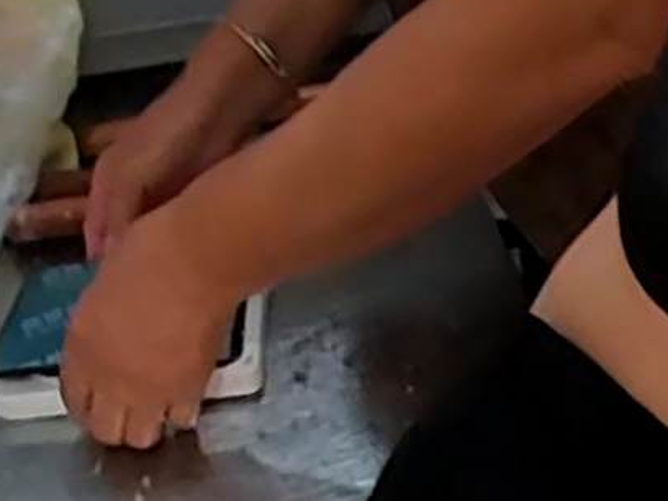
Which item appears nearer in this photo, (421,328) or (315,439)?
(315,439)

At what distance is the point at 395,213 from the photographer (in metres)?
0.551

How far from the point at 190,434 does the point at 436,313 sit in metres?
0.186

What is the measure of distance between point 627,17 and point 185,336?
293 mm

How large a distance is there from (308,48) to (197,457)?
296 mm

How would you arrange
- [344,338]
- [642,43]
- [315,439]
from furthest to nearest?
[344,338] > [315,439] > [642,43]

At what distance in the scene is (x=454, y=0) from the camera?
1.594ft

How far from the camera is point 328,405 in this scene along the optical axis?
0.697m

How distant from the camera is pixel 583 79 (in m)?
0.483

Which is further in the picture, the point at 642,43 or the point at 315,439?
the point at 315,439

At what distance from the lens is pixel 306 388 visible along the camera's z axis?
0.709 meters

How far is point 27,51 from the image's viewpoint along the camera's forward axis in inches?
36.54

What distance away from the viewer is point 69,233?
882 mm

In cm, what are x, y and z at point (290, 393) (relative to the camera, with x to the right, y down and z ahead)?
(-2.7, 8.9, 70.9)

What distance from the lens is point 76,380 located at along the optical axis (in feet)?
2.159

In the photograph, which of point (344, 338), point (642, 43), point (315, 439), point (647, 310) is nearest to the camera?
point (647, 310)

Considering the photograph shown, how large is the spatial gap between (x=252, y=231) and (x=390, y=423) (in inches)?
6.20

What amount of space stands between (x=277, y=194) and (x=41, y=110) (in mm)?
388

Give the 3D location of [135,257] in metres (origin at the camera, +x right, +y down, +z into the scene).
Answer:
(-0.105, 0.004, 0.609)

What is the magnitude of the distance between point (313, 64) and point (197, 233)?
0.837 feet

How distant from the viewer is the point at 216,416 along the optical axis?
0.696 metres

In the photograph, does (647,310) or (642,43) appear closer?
(647,310)

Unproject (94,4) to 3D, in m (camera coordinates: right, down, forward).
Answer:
(-0.197, -0.202, 0.954)
